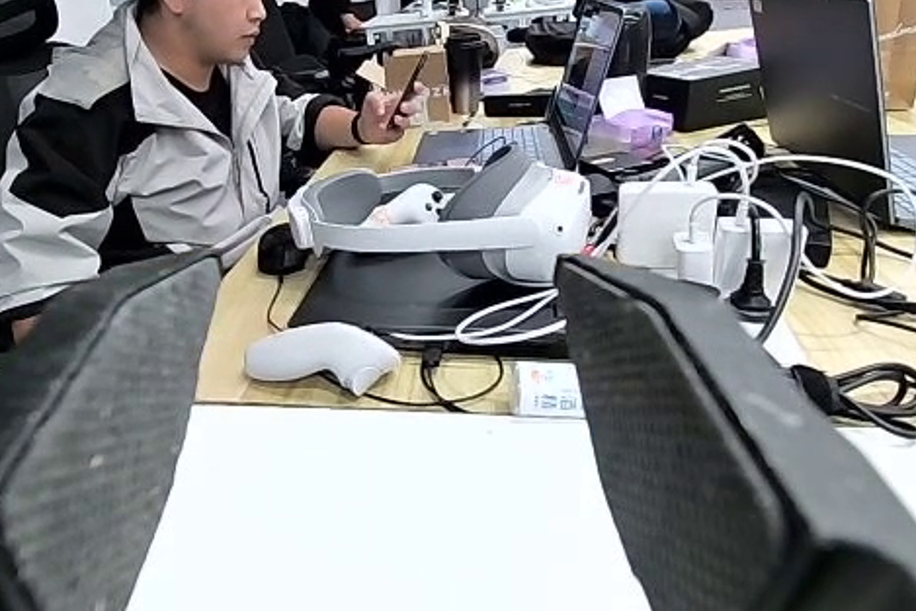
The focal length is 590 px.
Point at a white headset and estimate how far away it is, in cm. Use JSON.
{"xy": [516, 215], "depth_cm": 49.7}
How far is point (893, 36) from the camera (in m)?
1.01
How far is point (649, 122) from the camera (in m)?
0.93
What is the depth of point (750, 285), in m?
0.47
